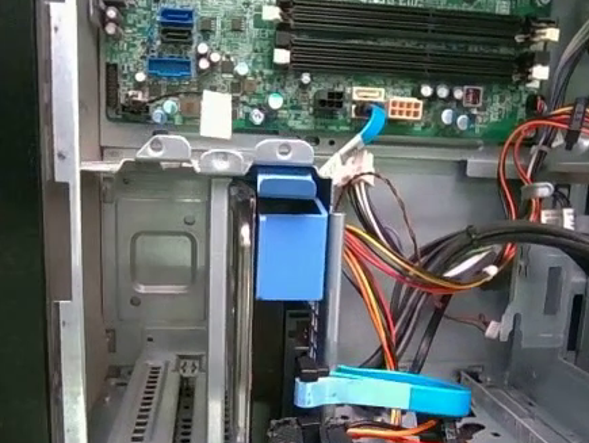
* **the disk at (290, 251) z distance from camera:** 16.2 centimeters
* **viewer distance to the spot at (132, 194):** 30.3 centimeters
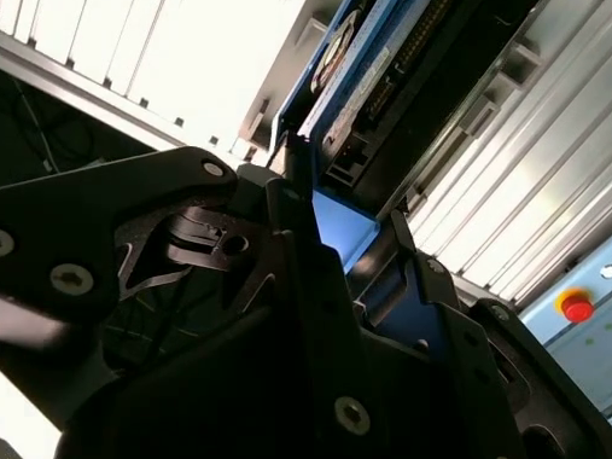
* **the disk at (391, 68) z distance from camera:** 12.8 centimeters
* **viewer distance to the red button at (575, 307):** 51.4 centimeters
